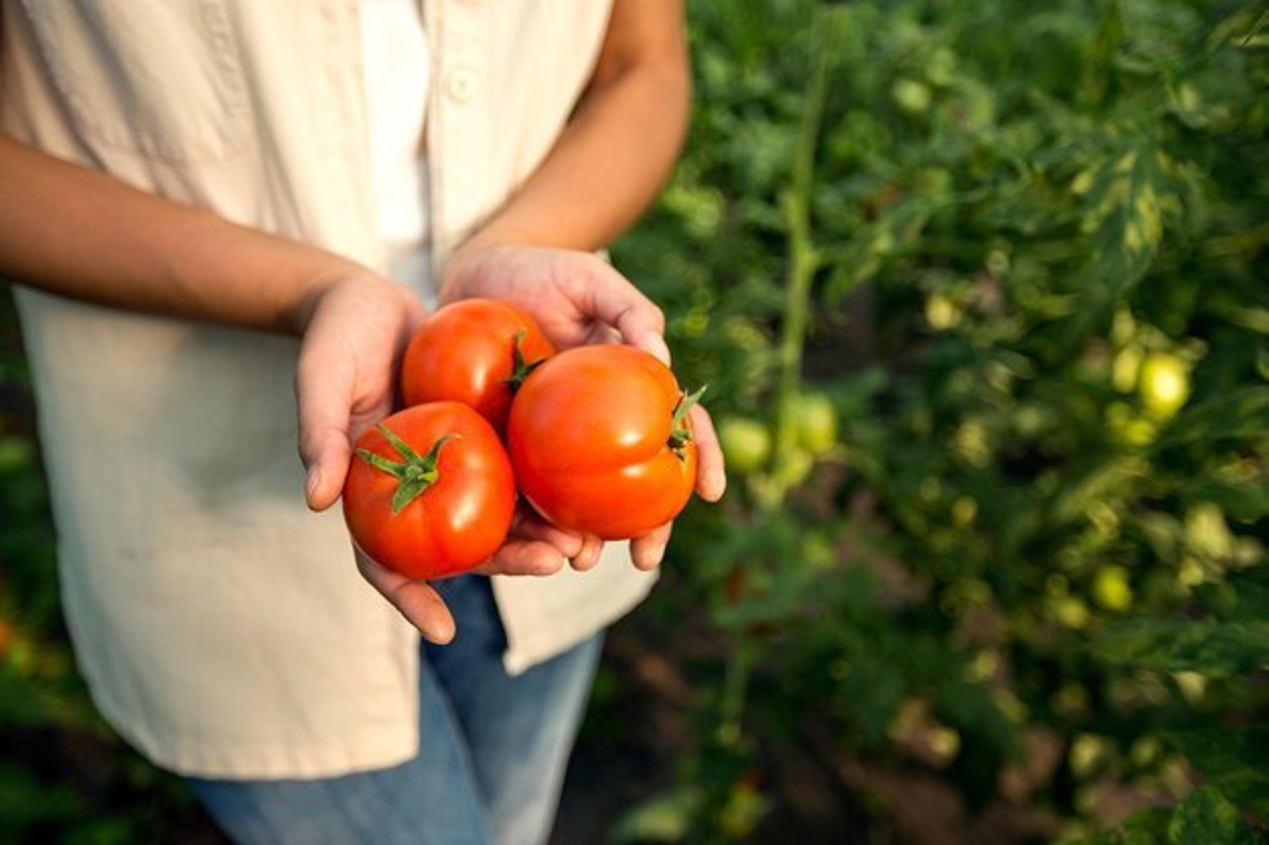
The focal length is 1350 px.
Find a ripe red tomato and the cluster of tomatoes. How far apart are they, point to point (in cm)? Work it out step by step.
Ripe red tomato: pixel (603, 442), depth ~ 56.5 cm
Cluster of tomatoes: pixel (513, 442), depth ~ 59.4 cm
Gap across the image ~ 4.0 cm
Depth gap = 59.4 - 56.5 = 2.9 cm
Straight-line distance = sqrt(gap across the image**2 + depth gap**2) = sqrt(4.0**2 + 2.9**2) = 4.9 cm
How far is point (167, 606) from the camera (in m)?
0.624
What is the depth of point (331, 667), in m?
0.643
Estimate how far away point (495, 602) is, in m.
0.689
